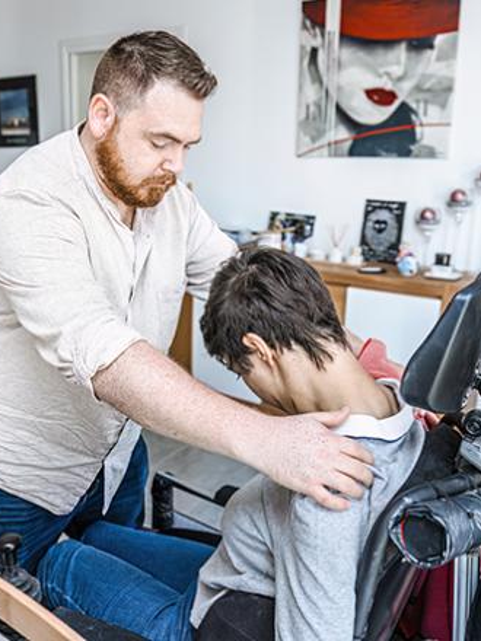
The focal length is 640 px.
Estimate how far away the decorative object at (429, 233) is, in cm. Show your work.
Opposite edges: (433, 206), (422, 264)
Actual span: about 30.4 cm
Span in pixels = sqrt((433 - 422)^2 + (264 - 206)^2) = 59 px
Depth = focal length * actual span / span in pixels = 640 * 30.4 / 59 = 329.8 cm
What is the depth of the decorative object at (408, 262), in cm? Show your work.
Opposite edges: (407, 244), (407, 277)
Actual span: about 16.4 cm
Span in pixels = 277 - 244 = 33 px
Depth = focal length * actual span / span in pixels = 640 * 16.4 / 33 = 318.1 cm
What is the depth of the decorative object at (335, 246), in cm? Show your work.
Opposite edges: (339, 225), (333, 263)
Actual span: about 21.6 cm
Span in pixels = sqrt((339 - 333)^2 + (263 - 225)^2) = 38 px
Depth = focal length * actual span / span in pixels = 640 * 21.6 / 38 = 363.8 cm
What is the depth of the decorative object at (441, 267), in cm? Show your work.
Opposite edges: (424, 273), (462, 273)
Actual span: about 18.6 cm
Span in pixels = 462 - 424 = 38 px
Depth = focal length * actual span / span in pixels = 640 * 18.6 / 38 = 313.3 cm
